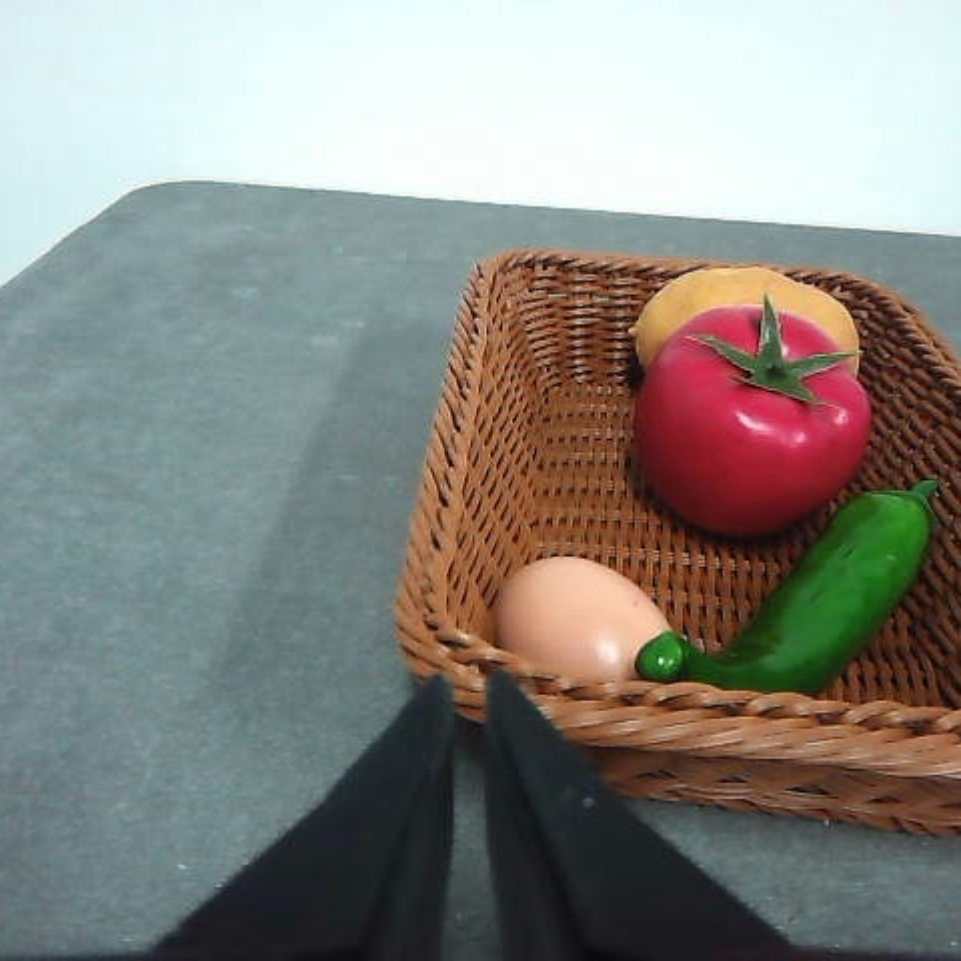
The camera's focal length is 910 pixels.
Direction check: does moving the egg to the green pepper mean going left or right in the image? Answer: Right.
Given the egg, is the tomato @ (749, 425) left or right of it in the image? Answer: Right.
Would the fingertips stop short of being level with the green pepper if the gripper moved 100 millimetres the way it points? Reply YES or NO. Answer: YES.
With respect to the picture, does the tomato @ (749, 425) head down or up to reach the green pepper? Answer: Down.
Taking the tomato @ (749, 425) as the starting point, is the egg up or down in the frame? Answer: Down.
